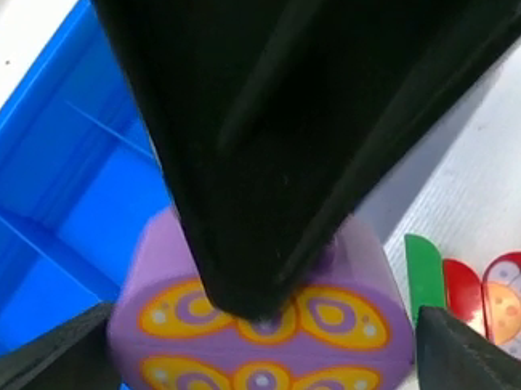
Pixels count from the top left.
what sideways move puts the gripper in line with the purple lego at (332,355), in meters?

right 0.014 meters

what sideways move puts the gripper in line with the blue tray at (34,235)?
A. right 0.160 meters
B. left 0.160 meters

B

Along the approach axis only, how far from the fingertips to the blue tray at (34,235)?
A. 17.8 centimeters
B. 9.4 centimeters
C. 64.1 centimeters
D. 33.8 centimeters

A

